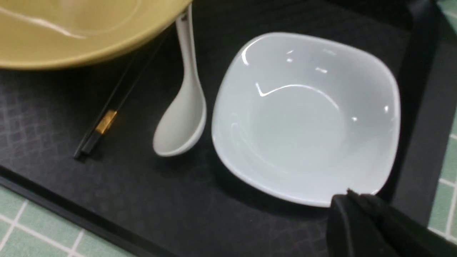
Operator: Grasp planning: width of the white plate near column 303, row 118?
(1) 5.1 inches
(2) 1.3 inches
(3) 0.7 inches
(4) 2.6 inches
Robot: (1)
